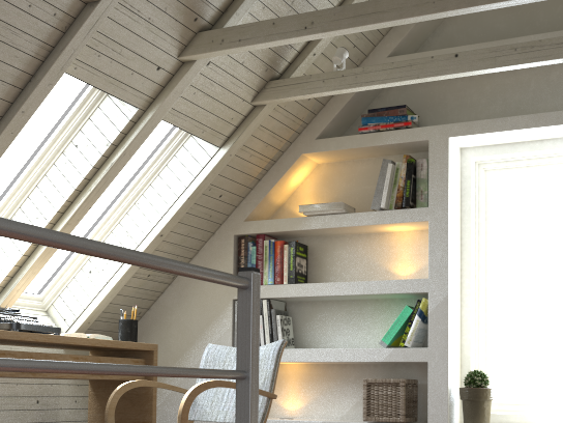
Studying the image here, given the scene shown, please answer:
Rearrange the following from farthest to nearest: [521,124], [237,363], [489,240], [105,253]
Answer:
[489,240] → [521,124] → [237,363] → [105,253]

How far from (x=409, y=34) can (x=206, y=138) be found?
3.73 ft

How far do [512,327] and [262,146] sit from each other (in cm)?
149

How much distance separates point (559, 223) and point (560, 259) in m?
0.17

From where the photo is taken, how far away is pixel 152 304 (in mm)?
4848

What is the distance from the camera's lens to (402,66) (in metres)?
3.87

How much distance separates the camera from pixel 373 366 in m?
4.45

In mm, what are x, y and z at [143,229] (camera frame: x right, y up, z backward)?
(-658, -89, -4364)

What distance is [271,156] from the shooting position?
4601mm

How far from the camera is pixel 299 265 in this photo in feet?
15.1

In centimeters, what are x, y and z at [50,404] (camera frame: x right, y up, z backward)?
(-112, -93, -434)

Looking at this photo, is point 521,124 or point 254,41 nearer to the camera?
point 254,41

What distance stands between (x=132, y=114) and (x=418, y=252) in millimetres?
1581

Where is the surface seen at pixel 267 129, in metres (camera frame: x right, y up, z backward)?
(-0.07, 0.38, -4.42)

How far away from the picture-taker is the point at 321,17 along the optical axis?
3.39 meters

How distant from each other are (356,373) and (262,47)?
69.7 inches

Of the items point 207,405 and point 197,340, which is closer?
point 207,405

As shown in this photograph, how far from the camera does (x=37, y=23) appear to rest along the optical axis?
3076 mm

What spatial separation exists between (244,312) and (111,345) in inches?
94.4

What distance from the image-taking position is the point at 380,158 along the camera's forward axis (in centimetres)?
464

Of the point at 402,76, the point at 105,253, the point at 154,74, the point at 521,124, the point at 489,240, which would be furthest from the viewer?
the point at 489,240

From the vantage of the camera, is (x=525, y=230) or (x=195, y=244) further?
(x=195, y=244)

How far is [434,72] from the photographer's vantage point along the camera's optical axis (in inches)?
150
